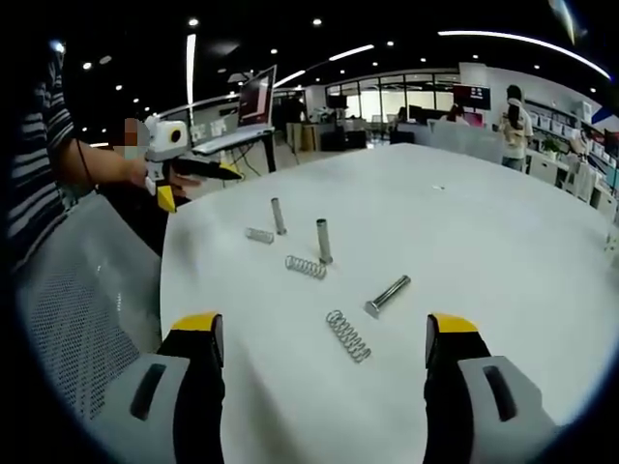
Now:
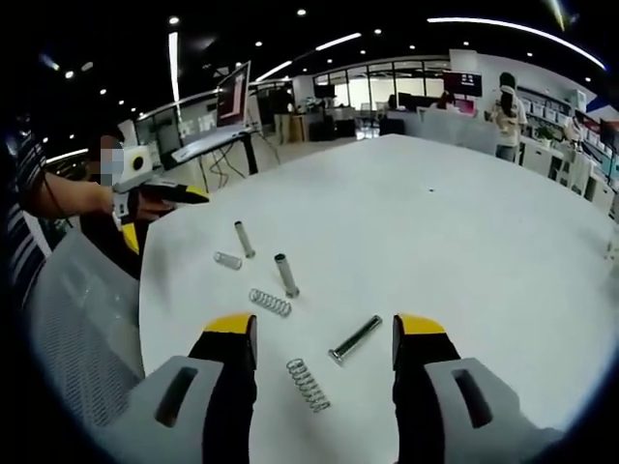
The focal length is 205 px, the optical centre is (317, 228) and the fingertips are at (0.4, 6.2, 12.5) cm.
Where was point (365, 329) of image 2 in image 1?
[397, 285]
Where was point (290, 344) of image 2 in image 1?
[327, 300]
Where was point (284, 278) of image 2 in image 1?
[321, 245]
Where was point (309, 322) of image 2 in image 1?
[343, 282]
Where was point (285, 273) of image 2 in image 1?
[323, 239]
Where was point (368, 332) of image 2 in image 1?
[400, 287]
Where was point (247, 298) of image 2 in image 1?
[282, 264]
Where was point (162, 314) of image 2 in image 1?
[187, 282]
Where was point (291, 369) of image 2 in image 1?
[330, 320]
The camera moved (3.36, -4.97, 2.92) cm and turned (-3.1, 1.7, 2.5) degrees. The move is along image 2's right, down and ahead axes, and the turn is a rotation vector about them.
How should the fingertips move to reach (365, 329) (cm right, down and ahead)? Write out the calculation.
Match in image 1: (397, 285)
Lens distortion: too large to triangulate
Depth ≈ 17.0 cm
Right of the camera ≈ 4.4 cm
Down from the camera ≈ 9.4 cm
Offset = (right, down, depth) − fingertips = (4.4, 9.4, 17.0) − (0.4, 6.2, 12.5) = (4.0, 3.2, 4.5) cm
Between the fingers? no
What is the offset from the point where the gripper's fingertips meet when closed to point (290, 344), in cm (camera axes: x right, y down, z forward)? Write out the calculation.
Match in image 1: (327, 300)
Lens distortion: too large to triangulate
Depth ≈ 17.3 cm
Right of the camera ≈ -2.6 cm
Down from the camera ≈ 11.1 cm
Offset = (right, down, depth) − fingertips = (-2.6, 11.1, 17.3) − (0.4, 6.2, 12.5) = (-3.0, 4.9, 4.8) cm
Between the fingers? no
